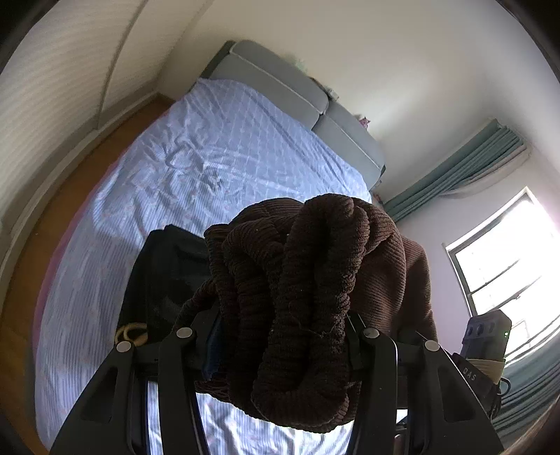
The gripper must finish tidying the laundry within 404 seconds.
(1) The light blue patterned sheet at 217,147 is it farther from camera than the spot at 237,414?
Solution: Yes.
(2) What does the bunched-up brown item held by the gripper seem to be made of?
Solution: Ribbed fabric
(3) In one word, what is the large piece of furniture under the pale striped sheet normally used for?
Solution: Sleeping
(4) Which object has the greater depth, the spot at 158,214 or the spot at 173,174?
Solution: The spot at 173,174.
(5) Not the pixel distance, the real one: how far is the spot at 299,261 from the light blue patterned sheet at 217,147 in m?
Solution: 0.801 m.
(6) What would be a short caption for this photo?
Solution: Gripper lifting brown clothing in a bedroom
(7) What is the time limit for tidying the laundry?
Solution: 404 seconds
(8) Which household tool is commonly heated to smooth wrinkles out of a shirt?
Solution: An iron
